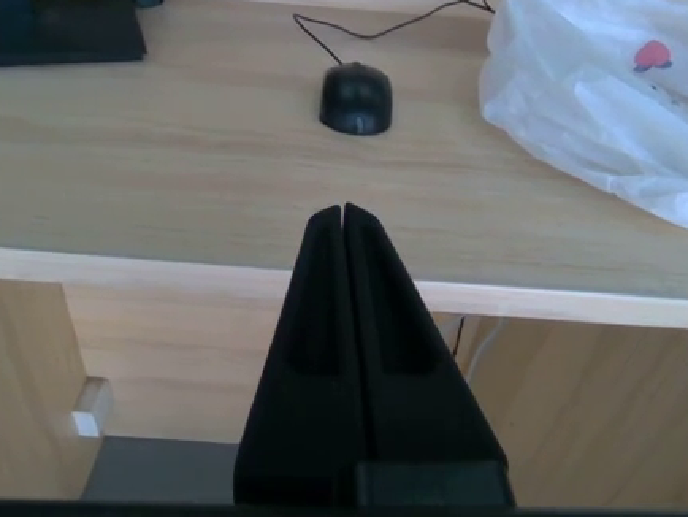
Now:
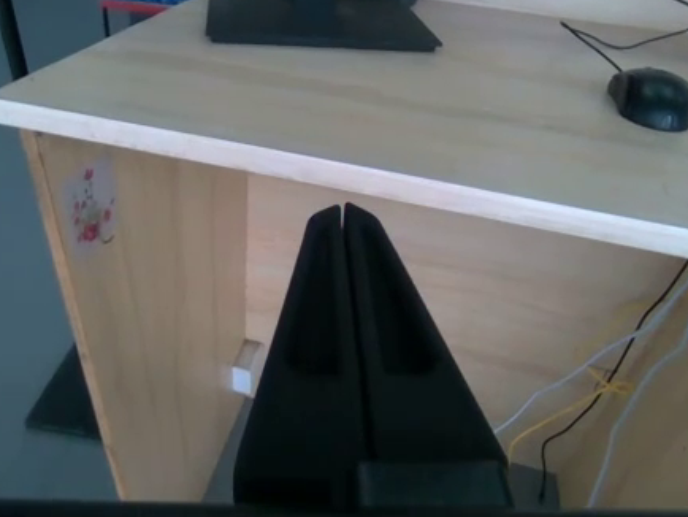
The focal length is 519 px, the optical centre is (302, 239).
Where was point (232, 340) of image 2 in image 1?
[64, 382]
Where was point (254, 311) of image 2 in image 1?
[91, 348]
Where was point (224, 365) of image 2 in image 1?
[56, 411]
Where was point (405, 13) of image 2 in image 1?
[121, 16]
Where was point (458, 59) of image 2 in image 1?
[169, 66]
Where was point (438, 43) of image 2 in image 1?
[143, 50]
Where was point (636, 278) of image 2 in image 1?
hidden
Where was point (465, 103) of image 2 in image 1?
[126, 122]
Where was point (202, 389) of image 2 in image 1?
[20, 441]
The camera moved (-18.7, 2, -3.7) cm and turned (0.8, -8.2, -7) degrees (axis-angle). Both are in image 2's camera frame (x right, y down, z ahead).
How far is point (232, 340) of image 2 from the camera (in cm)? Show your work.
In image 1: (64, 382)
Lens distortion: small
With the camera's turn undone = (64, 382) rotated by (-0.8, 8.2, 7) degrees = (133, 358)
Disparity in x = 133 - 232 = -99 px
Pixels from centre = 133 - 302 = -169 px
Depth = (focal length * move right - pixels from centre * move ahead) / disparity = (519 * (-18.7) - (-169) * (-3.7)) / (-99) = (-9705.3 - 625.3) / (-99) = -10330.6 / (-99) = 104.3 cm
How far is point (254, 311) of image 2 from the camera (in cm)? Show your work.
In image 1: (91, 348)
Lens distortion: small
With the camera's turn undone = (91, 348) rotated by (-0.8, 8.2, 7) degrees = (161, 329)
Disparity in x = 161 - 254 = -93 px
Pixels from centre = 161 - 302 = -141 px
Depth = (focal length * move right - pixels from centre * move ahead) / disparity = (519 * (-18.7) - (-141) * (-3.7)) / (-93) = (-9705.3 - 521.7) / (-93) = -10227 / (-93) = 110.0 cm
